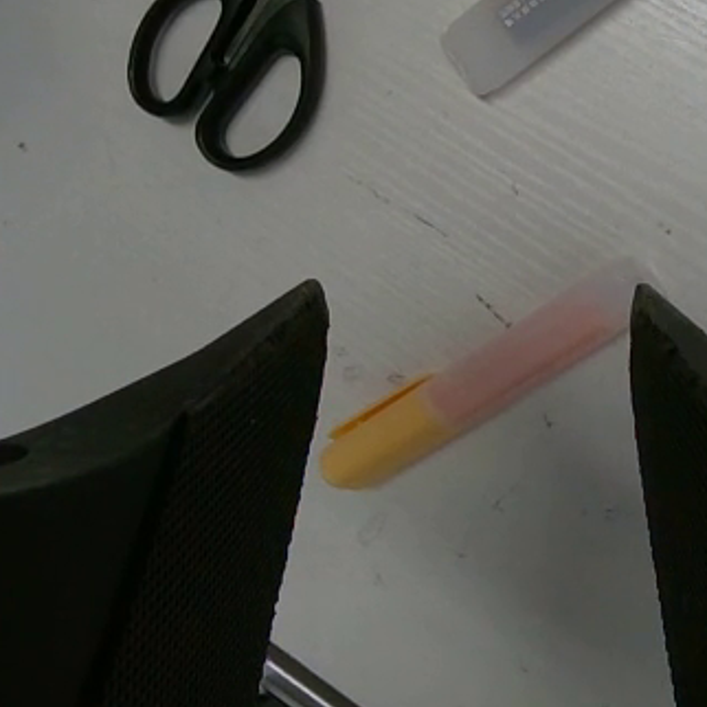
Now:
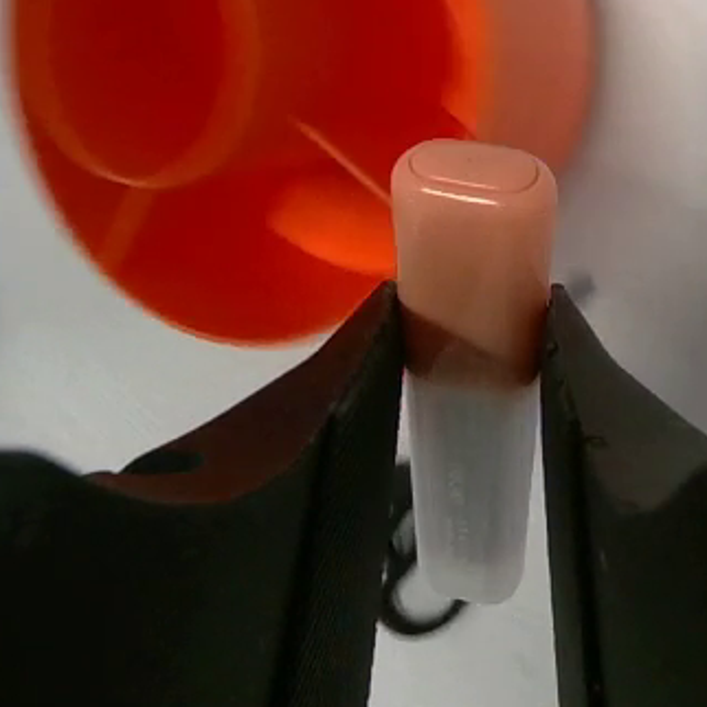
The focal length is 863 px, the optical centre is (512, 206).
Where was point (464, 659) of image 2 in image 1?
[299, 210]
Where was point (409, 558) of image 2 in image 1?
[238, 90]
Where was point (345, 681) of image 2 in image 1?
on the gripper
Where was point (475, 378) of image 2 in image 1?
moved
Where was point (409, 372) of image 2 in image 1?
on the gripper
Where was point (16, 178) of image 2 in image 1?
out of view
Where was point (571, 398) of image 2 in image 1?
on the gripper
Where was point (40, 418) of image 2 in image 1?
out of view
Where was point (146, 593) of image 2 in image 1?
on the gripper
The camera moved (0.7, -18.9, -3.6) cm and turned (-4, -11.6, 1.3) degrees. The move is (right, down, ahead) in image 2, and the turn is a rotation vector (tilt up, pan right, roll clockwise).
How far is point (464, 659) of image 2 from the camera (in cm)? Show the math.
Match in image 1: (299, 210)
Lens distortion: small
Corrected for the turn = (299, 210) rotated by (4, 11.6, -1.3) degrees = (477, 153)
Shift in y = 153 - 659 = -506 px
Pixels from centre = 153 - 206 = -53 px
Depth = (focal length * move down - pixels from centre * move ahead) / shift = (863 * (-18.9) - (-53) * (-3.6)) / (-506) = (-16310.7 - 190.8) / (-506) = -16501.5 / (-506) = 32.6 cm
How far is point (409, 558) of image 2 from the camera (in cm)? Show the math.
Match in image 1: (238, 90)
Lens distortion: small
Corrected for the turn = (238, 90) rotated by (4, 11.6, -1.3) degrees = (416, 38)
Shift in y = 38 - 558 = -520 px
Pixels from centre = 38 - 206 = -168 px
Depth = (focal length * move down - pixels from centre * move ahead) / shift = (863 * (-18.9) - (-168) * (-3.6)) / (-520) = (-16310.7 - 604.8) / (-520) = -16915.5 / (-520) = 32.5 cm
